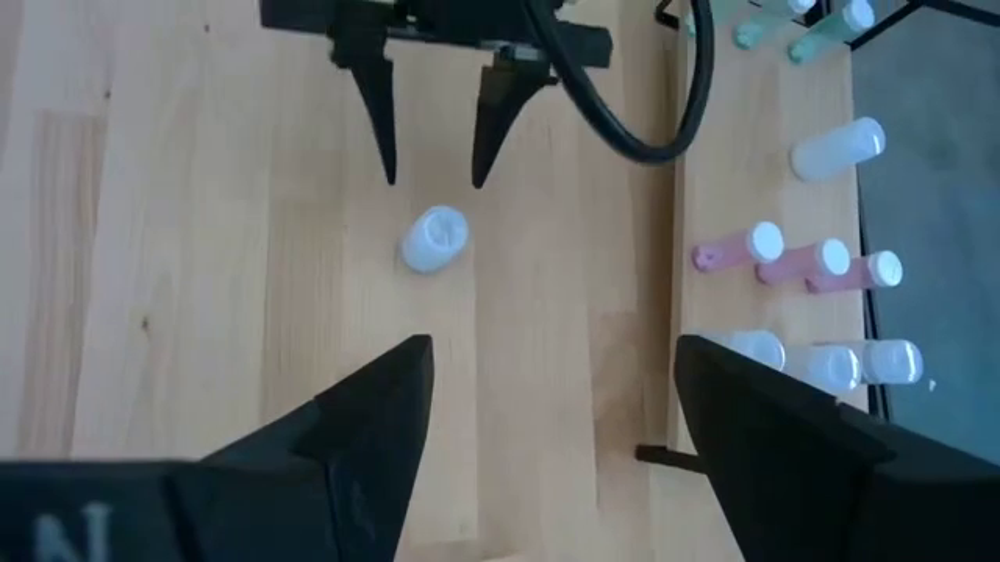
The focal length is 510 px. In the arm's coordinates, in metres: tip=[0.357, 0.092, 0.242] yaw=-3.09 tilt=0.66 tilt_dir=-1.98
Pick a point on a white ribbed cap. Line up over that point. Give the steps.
White ribbed cap: at (832, 248)
Going straight down, the gripper lands at: (394, 384)
Error right in the picture ≈ 0.286 m
Error up in the picture ≈ 0.093 m
Picture right, in the arm's axes = (cos(yaw), sin(yaw)) = (cos(-3.09), sin(-3.09)) = (-0.999, -0.052)
Picture up, in the arm's axes = (-sin(yaw), cos(yaw)) = (0.052, -0.999)
Move = error right × picture right + error up × picture up = 0.286 × (-0.999, -0.052) + 0.093 × (0.052, -0.999) = (-0.281, -0.108) m
Goal = tip + move = (0.357, 0.092) + (-0.281, -0.108) = (0.076, -0.016) m
Distance to move = √((-0.281)² + (-0.108)²) = 0.301 m
Already lined up (within 0.02 m)? 0.301 ≥ 0.02, so no
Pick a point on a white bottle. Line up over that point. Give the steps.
White bottle: at (828, 153)
Going straight down, the gripper lands at: (394, 384)
Error right in the picture ≈ 0.334 m
Error up in the picture ≈ 0.186 m
Picture right, in the arm's axes = (cos(yaw), sin(yaw)) = (cos(-3.09), sin(-3.09)) = (-0.999, -0.052)
Picture up, in the arm's axes = (-sin(yaw), cos(yaw)) = (0.052, -0.999)
Move = error right × picture right + error up × picture up = 0.334 × (-0.999, -0.052) + 0.186 × (0.052, -0.999) = (-0.324, -0.203) m
Goal = tip + move = (0.357, 0.092) + (-0.324, -0.203) = (0.033, -0.111) m
Distance to move = √((-0.324)² + (-0.203)²) = 0.382 m
Already lined up (within 0.02 m)? 0.382 ≥ 0.02, so no
